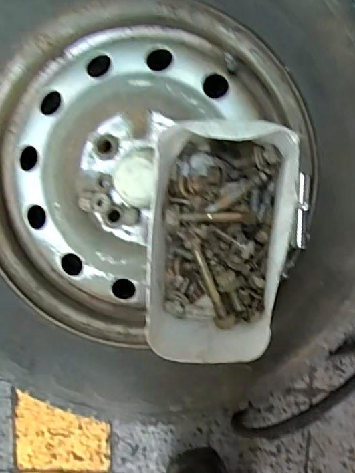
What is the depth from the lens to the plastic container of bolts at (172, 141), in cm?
43.8
